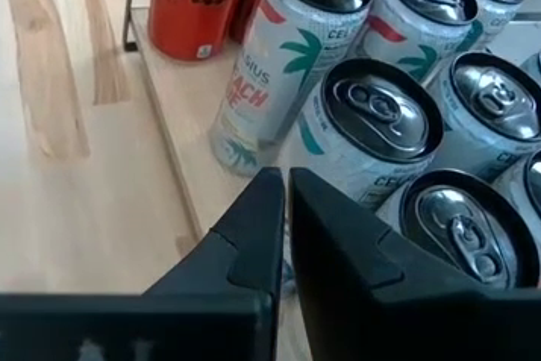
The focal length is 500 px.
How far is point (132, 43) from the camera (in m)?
0.460
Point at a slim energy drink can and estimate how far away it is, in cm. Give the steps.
Position in the image: (423, 5)
Edges: (372, 2), (463, 38)
Size in pixels = sqrt((463 - 372)^2 + (38 - 2)^2) = 98 px
True size ≈ 5.2 cm
Depth = focal length * true size / size in pixels = 500 * 5.2 / 98 = 26.5 cm
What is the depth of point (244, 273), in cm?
6.2
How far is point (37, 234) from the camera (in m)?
0.334
